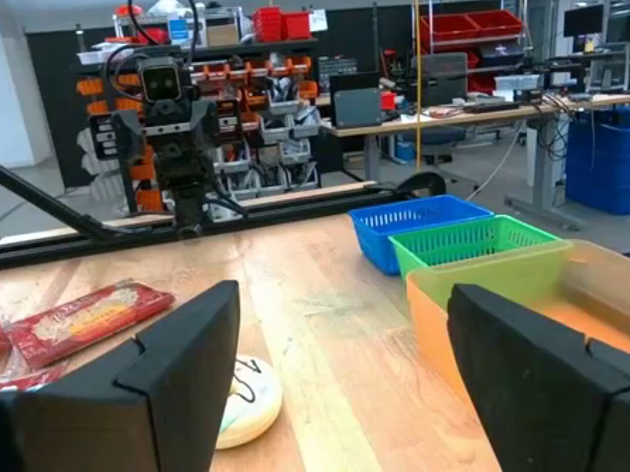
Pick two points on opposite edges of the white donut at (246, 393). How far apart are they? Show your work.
Real size: about 6.3 cm
Edge pixels: (244, 443), (264, 360)
Size in pixels = sqrt((264 - 244)^2 + (443 - 360)^2) = 85 px
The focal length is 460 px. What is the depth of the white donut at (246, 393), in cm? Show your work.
Depth = focal length * real size / size in pixels = 460 * 6.3 / 85 = 34.1 cm
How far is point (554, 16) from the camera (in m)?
4.851
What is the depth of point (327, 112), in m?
2.463
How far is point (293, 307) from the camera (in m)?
0.496
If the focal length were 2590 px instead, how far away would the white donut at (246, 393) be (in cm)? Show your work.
Depth = focal length * real size / size in pixels = 2590 * 6.3 / 85 = 192.0 cm
